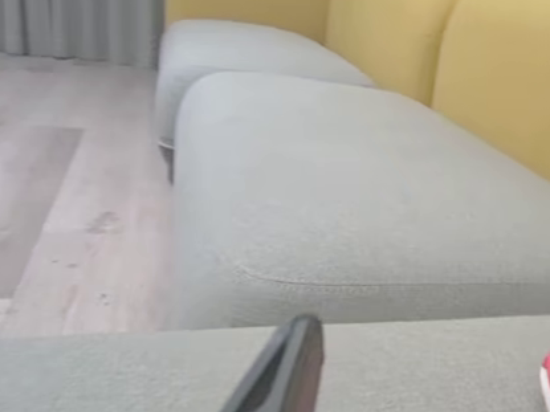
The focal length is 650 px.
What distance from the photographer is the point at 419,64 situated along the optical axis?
5.669ft

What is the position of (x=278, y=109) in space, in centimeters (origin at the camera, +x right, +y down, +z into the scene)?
(1.2, -16.3, 116.5)

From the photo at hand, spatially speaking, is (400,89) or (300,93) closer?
(300,93)

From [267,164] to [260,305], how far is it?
0.955ft

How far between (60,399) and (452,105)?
133.6cm

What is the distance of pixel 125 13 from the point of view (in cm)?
353.0

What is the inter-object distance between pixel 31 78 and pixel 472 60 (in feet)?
6.863

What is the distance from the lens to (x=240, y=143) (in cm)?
96.9

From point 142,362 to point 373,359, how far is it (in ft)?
0.438

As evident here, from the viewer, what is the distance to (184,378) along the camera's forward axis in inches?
14.68

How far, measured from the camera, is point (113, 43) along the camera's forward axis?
3.559 metres

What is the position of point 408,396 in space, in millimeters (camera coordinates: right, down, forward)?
(73, 107, 350)

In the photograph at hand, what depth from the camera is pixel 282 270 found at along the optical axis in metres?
0.618

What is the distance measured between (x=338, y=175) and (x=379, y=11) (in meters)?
1.411

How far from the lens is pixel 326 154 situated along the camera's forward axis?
895 mm

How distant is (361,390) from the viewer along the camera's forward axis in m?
0.356

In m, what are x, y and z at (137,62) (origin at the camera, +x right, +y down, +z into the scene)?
(-0.653, -0.702, 3.601)

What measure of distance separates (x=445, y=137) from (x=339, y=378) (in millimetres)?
833

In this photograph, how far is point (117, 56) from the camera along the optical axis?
3577 millimetres
